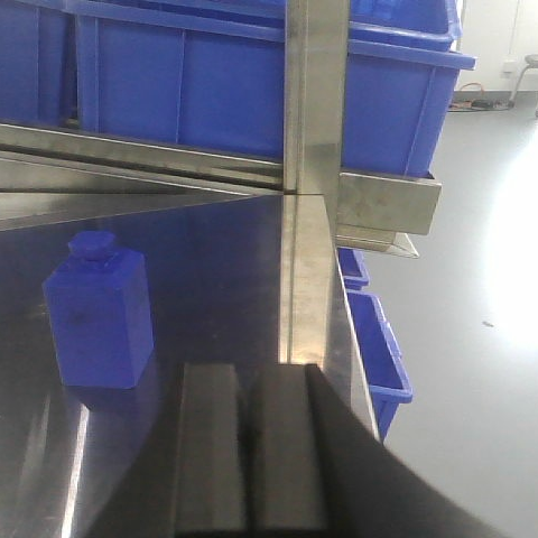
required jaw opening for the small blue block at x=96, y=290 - 6cm
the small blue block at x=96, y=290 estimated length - 9cm
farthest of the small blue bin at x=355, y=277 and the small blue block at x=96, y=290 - The small blue bin
